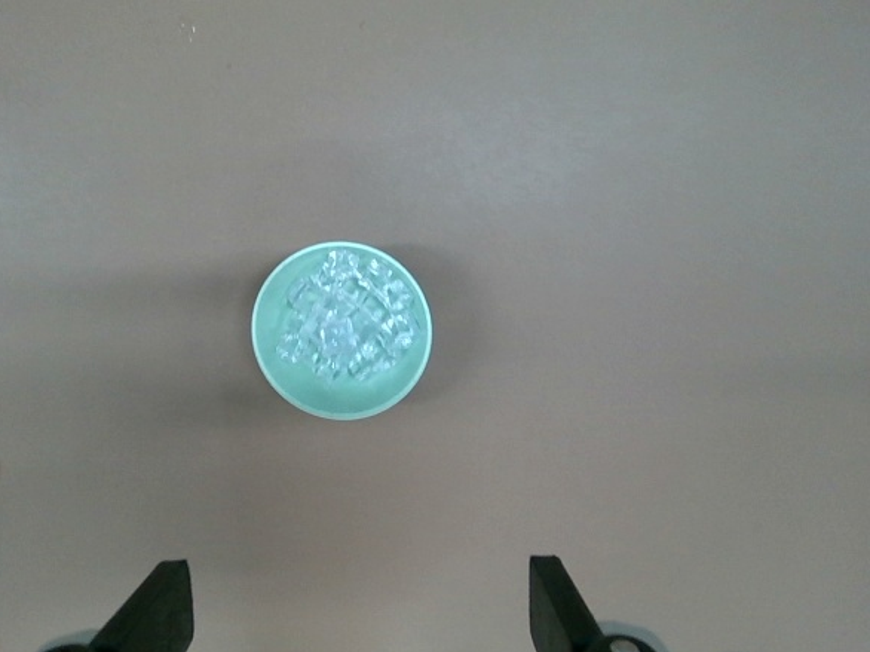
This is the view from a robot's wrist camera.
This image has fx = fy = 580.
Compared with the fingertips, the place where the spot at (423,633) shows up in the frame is lower.
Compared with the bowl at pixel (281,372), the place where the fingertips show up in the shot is lower.
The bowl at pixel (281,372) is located 11.8 in from the end effector's fingertips.
